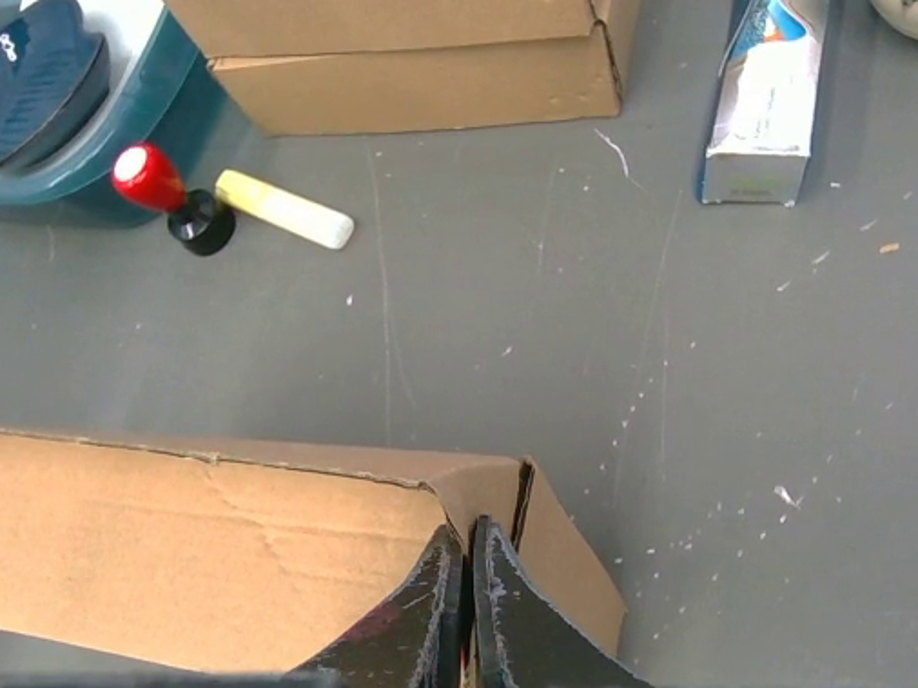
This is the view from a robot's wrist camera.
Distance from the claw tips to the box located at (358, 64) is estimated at 37.1 centimeters.
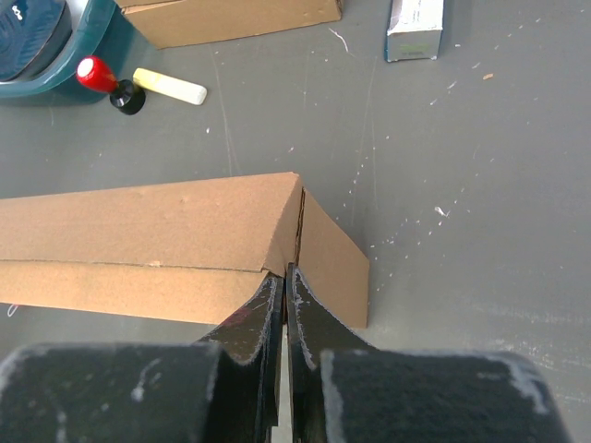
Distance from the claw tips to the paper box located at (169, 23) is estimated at 41.8 centimeters.
